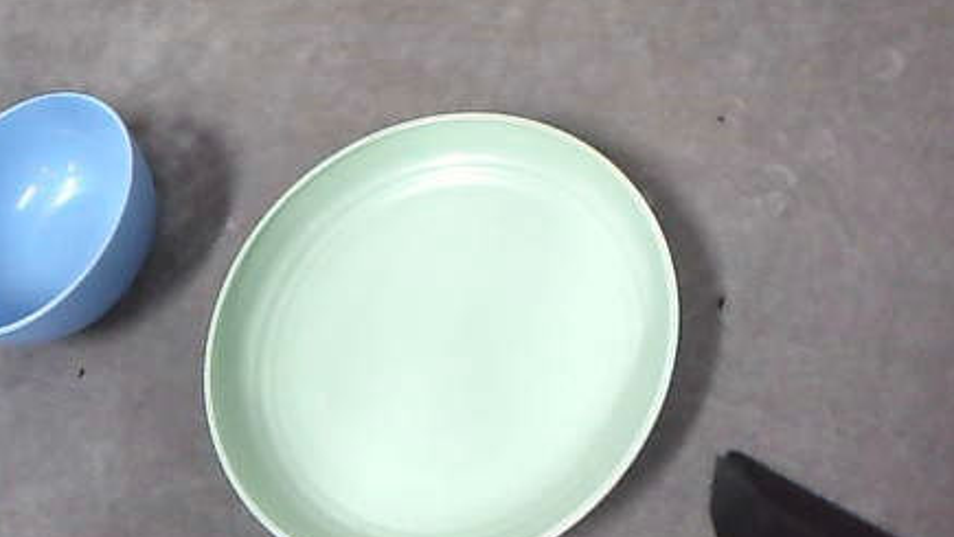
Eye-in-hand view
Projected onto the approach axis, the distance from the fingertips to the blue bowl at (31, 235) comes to 395 millimeters.
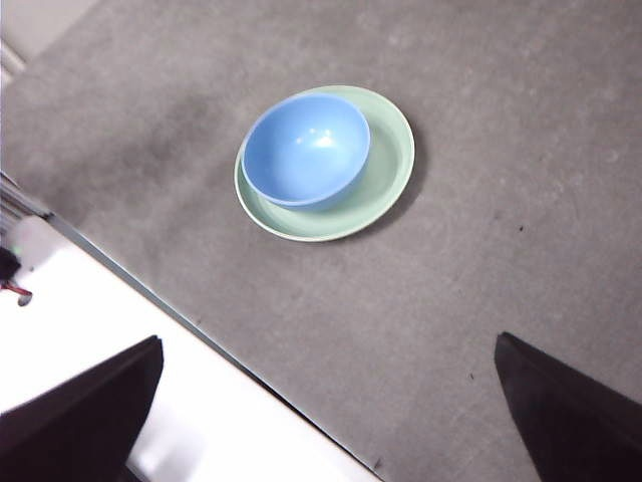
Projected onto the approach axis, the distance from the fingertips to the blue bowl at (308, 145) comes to 410 millimeters.
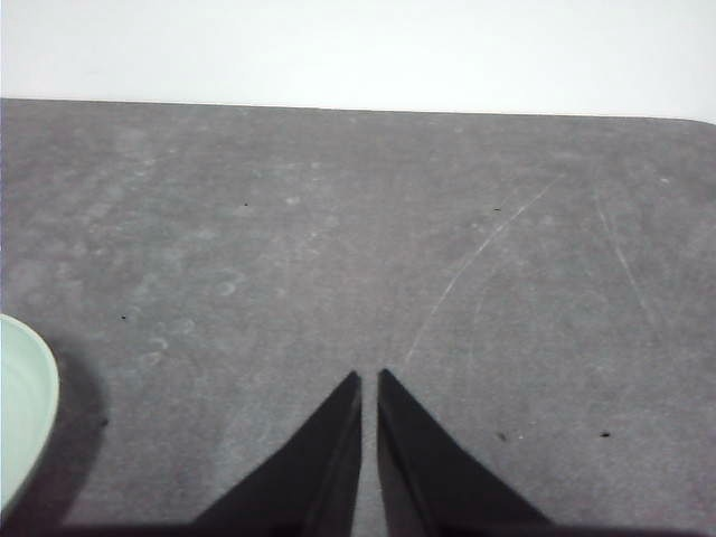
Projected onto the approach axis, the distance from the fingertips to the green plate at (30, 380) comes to 107 millimeters.
